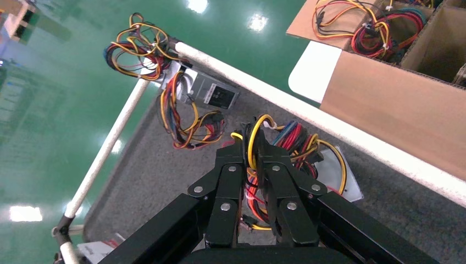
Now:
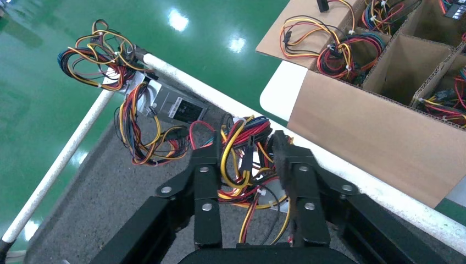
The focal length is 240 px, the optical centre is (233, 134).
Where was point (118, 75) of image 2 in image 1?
[156, 65]
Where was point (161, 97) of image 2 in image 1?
[197, 84]
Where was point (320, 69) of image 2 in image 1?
[354, 49]
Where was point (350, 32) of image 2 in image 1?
[387, 7]
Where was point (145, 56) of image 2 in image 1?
[176, 44]
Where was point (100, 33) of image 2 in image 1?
[137, 26]
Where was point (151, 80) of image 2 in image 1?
[187, 68]
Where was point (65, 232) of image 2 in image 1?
[115, 210]
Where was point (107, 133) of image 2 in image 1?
[145, 120]
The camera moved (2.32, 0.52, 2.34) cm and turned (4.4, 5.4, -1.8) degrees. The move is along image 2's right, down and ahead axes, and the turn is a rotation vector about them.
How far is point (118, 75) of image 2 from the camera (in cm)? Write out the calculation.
In image 1: (156, 65)
Lens distortion: small
With the camera's turn undone = (156, 65) rotated by (-4.4, -5.4, 1.8) degrees = (134, 80)
Parallax in x = 134 - 118 = 16 px
Pixels from centre = 134 - 233 = -99 px
Depth = (focal length * move right - pixels from centre * move ahead) / parallax = (240 * 2.32 - (-99) * 2.34) / 16 = (556.8 - (-231.66)) / 16 = 788.46 / 16 = 49.3 cm
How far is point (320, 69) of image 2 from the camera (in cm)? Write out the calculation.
In image 1: (354, 49)
Lens distortion: small
With the camera's turn undone = (354, 49) rotated by (-4.4, -5.4, 1.8) degrees = (327, 75)
Parallax in x = 327 - 320 = 7 px, too small to triangulate
Depth by eye ≈ 41.0 cm
